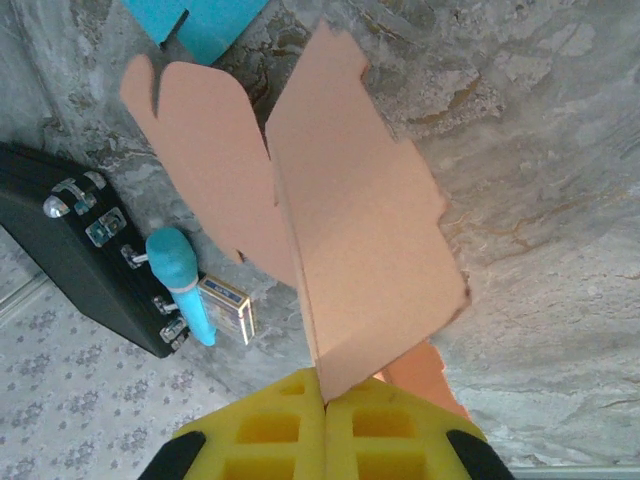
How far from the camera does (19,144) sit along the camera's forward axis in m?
0.463

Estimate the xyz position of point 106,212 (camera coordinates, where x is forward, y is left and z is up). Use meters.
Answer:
(0.407, 0.226, 0.029)

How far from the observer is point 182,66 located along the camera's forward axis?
219mm

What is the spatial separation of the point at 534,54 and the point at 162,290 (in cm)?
48.4

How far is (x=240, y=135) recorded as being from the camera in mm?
231

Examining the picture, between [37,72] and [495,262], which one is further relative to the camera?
[37,72]

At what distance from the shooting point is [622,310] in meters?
0.206

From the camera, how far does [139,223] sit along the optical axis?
0.444m

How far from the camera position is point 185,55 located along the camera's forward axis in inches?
9.41

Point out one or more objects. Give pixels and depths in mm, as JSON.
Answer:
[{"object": "paper box", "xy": [360, 240], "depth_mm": 86}]

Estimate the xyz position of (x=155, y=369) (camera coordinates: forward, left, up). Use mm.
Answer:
(785, 335, -261)

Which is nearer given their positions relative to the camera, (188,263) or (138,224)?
(188,263)

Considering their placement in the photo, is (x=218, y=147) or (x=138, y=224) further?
(x=138, y=224)

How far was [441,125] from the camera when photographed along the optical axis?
187 millimetres

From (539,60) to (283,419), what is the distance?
6.20 inches

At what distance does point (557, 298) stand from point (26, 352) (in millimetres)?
873

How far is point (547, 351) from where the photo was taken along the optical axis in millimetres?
254

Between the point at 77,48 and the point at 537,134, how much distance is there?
31.4 cm
